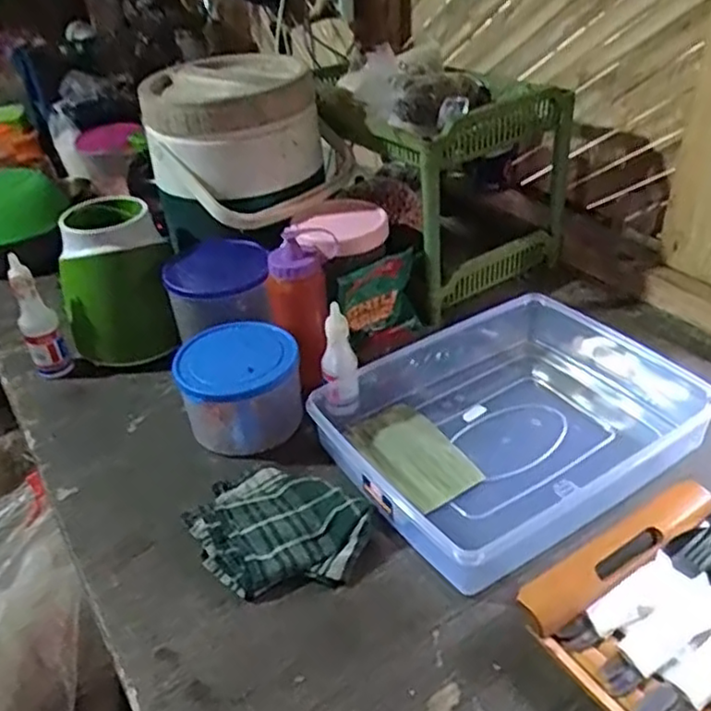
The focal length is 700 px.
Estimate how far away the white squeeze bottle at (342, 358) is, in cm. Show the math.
Opposite edges: (335, 301), (342, 415)
Actual span: about 13.2 cm
Apparent span = sqrt((342 - 335)^2 + (415 - 301)^2) = 114 px
Depth = focal length * actual span / apparent span = 700 * 13.2 / 114 = 81.1 cm
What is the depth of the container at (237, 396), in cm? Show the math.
Opposite edges: (239, 321), (239, 457)
Actual span: about 15.7 cm
Apparent span = 457 - 321 = 136 px
Depth = focal length * actual span / apparent span = 700 * 15.7 / 136 = 80.8 cm
